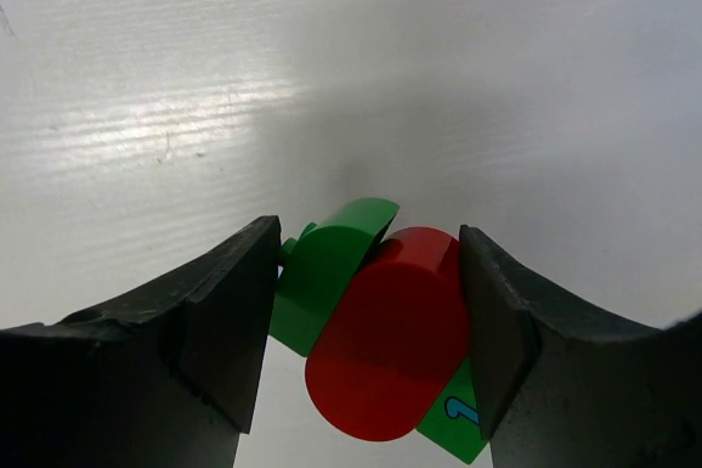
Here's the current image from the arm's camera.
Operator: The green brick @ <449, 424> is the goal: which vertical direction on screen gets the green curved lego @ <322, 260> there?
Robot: down
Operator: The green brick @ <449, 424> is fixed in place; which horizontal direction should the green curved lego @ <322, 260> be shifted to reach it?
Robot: right
